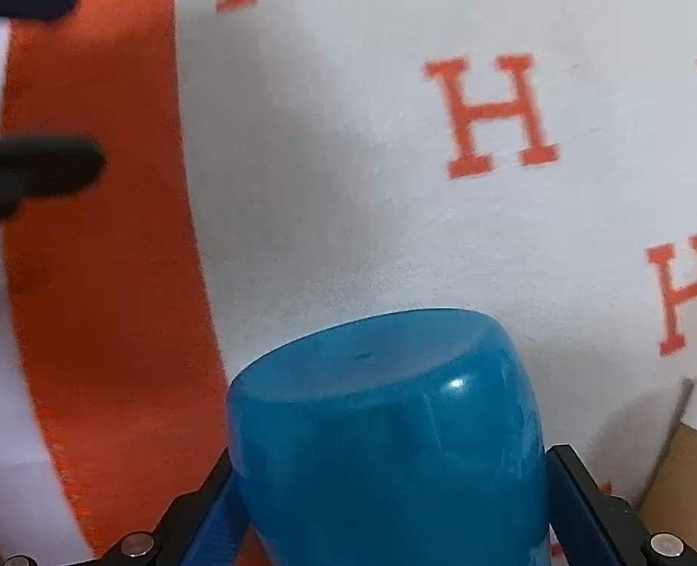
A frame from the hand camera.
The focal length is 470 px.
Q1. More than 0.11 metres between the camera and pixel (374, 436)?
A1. no

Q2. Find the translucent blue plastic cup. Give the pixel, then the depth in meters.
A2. (396, 498), 0.070 metres

